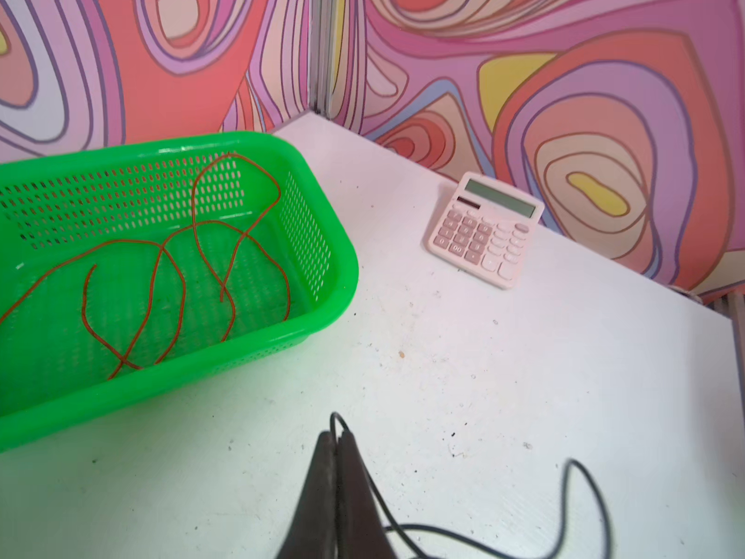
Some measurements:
Is the gripper to the left or right of the calculator in the image?
left
After a forward step of 50 cm, would the gripper's fingertips sit short of the calculator? (yes/no)
no
